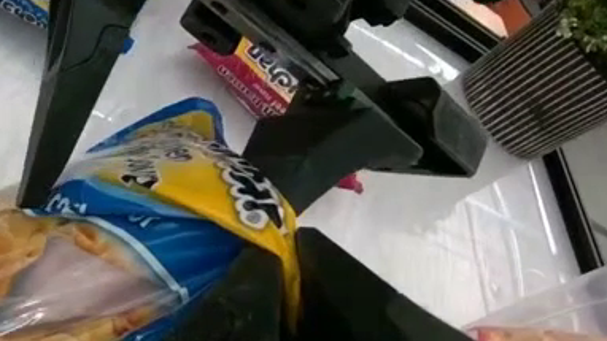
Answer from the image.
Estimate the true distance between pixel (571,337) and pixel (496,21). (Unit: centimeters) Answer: 54.3 cm
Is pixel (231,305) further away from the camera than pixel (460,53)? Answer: nope
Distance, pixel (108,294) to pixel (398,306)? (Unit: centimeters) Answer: 6.0 cm
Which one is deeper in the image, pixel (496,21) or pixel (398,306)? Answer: pixel (496,21)
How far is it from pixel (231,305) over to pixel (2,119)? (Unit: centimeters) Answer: 22.7 cm
